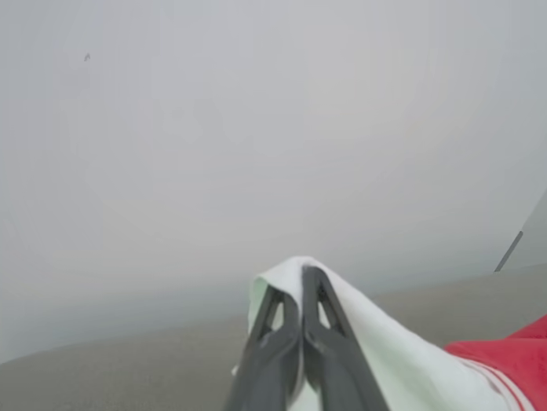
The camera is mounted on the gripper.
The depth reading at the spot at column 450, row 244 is 705 millimetres.
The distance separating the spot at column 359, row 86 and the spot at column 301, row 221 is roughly 220 millimetres.
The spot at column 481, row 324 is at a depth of 532 millimetres.
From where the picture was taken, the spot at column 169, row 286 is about 631 millimetres away.
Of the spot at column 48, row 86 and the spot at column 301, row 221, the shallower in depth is the spot at column 48, row 86.
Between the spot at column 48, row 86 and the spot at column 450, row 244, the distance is 668 millimetres.
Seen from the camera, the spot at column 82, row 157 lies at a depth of 460 millimetres.
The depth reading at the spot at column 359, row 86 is 464 millimetres.
